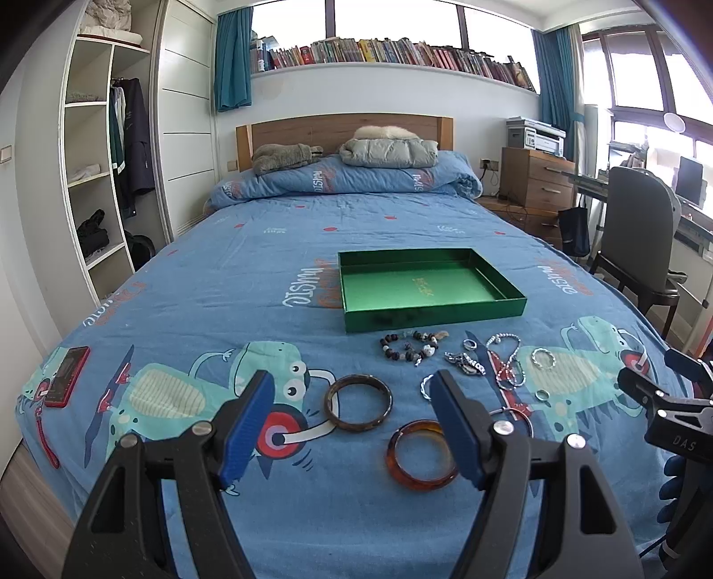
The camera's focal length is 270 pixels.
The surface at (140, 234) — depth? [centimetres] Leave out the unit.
127.6

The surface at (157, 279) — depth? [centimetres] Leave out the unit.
59.9

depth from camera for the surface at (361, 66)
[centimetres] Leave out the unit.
142.8

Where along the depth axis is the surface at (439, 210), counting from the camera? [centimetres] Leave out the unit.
107.2

